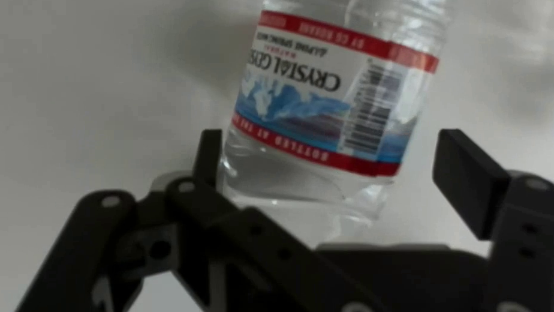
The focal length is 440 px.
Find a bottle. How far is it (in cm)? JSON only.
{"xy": [350, 48], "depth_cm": 12.5}
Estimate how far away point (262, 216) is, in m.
0.10
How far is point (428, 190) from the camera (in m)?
0.20
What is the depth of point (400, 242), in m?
0.21
